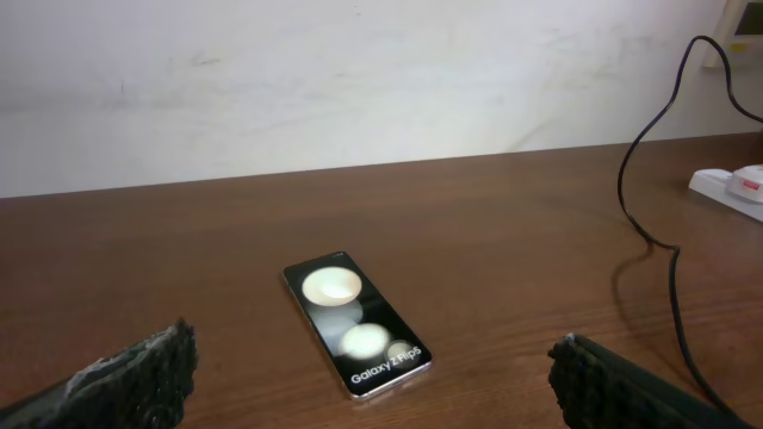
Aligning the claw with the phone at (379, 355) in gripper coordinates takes 0.2 centimeters to the left and 15.8 centimeters down.
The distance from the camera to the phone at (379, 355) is 30.0 centimeters.
